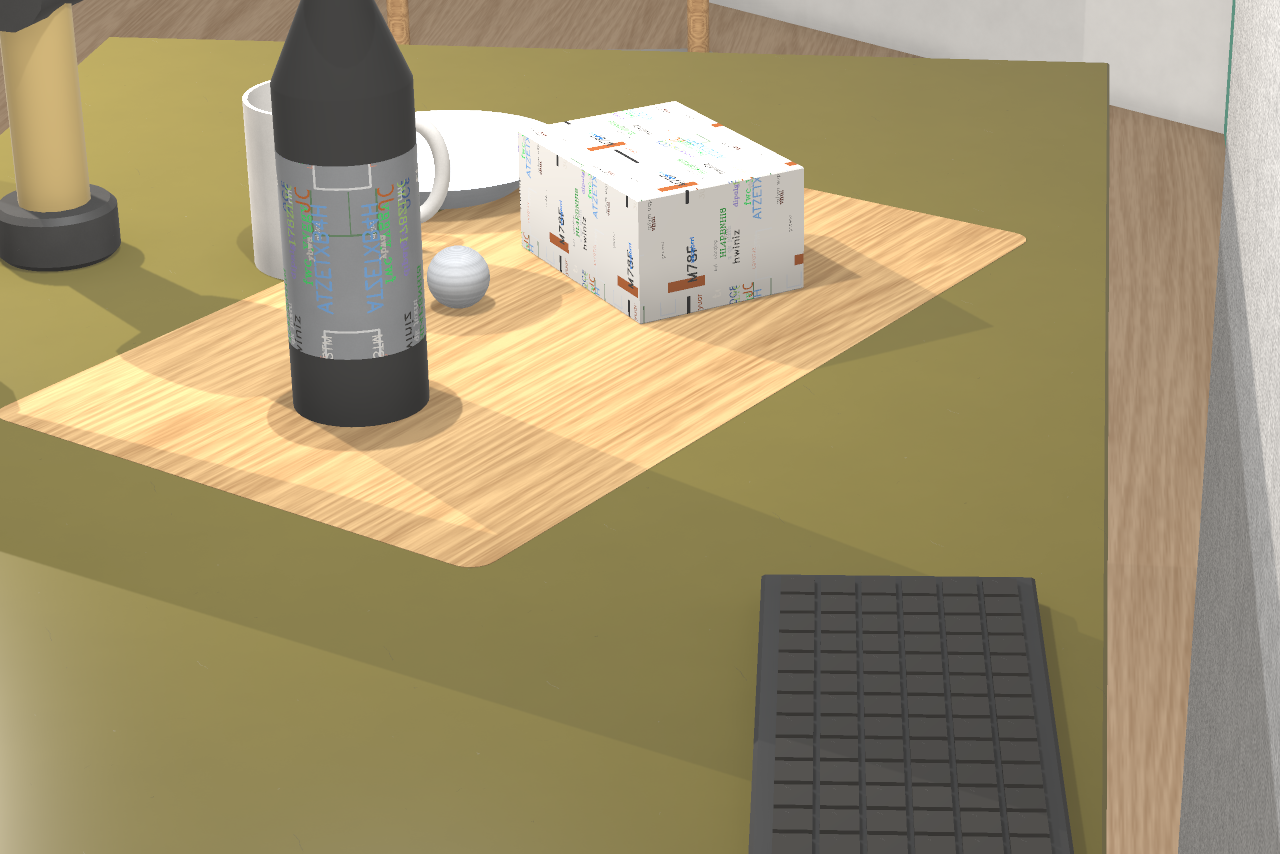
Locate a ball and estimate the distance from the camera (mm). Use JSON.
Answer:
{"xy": [458, 277], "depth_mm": 1714}

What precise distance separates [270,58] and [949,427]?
84.8 centimetres

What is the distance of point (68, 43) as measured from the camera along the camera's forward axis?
177.5cm

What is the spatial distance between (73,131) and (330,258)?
1.084ft

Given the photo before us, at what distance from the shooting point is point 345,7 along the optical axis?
1504 mm

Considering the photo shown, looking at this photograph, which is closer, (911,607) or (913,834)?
(913,834)

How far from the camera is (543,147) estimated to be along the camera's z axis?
1.773m

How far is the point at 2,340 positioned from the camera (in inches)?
67.10

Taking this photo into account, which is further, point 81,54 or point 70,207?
point 81,54

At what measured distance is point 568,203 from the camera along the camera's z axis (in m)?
1.759

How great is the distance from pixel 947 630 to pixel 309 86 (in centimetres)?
45.4

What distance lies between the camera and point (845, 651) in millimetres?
1301

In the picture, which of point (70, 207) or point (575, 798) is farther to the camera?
point (70, 207)

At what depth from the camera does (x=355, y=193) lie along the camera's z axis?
152.5 cm

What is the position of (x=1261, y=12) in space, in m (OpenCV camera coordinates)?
(0.398, -0.266, 1.851)

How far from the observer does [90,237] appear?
180.6cm

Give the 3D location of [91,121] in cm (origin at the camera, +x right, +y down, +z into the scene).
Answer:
(-39.7, -22.1, 208.7)

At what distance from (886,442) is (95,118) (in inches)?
31.21
